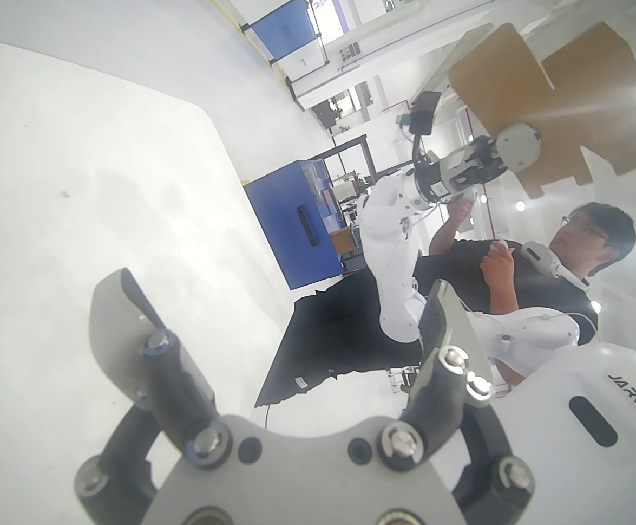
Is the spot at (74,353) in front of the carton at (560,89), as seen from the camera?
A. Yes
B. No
A.
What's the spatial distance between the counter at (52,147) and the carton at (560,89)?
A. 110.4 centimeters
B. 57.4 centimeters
B.
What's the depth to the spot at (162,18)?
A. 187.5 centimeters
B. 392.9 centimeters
A.
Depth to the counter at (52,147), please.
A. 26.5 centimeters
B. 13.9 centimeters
A.
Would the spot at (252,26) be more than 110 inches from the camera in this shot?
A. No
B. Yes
B.
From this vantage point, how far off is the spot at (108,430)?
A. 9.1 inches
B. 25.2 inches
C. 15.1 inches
A.
